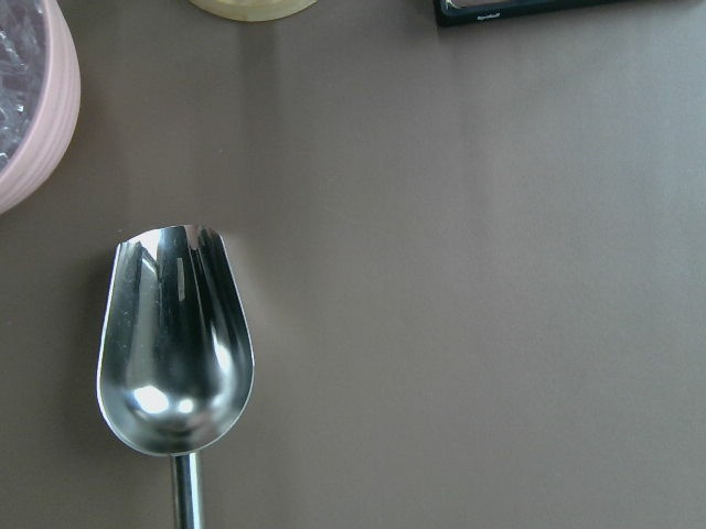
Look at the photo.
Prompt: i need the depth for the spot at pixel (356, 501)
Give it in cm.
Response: 35.0 cm

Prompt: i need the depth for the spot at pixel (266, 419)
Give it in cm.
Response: 35.1 cm

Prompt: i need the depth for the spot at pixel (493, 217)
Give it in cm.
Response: 35.5 cm

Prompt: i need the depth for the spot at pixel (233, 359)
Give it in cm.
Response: 32.6 cm

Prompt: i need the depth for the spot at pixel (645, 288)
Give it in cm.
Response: 35.6 cm

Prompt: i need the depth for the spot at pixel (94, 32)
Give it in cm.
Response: 35.4 cm

